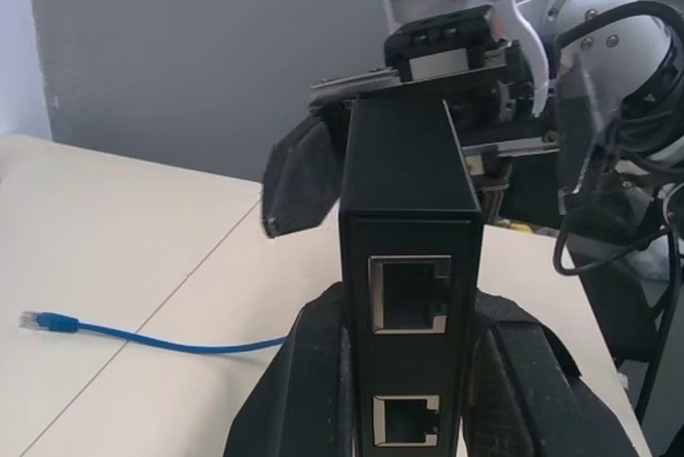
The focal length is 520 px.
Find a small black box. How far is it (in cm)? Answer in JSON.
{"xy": [409, 216], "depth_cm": 7.4}
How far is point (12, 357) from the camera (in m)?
0.38
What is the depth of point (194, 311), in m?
0.45
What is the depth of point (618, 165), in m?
0.29
